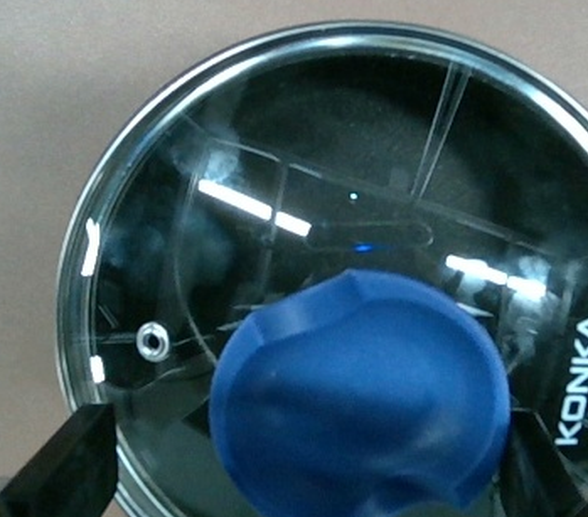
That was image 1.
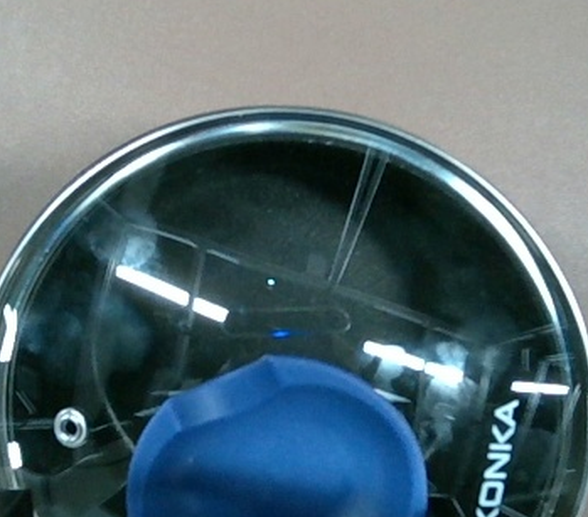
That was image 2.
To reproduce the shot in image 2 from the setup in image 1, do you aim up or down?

up

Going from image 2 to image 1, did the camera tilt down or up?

down

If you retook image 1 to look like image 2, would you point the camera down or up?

up

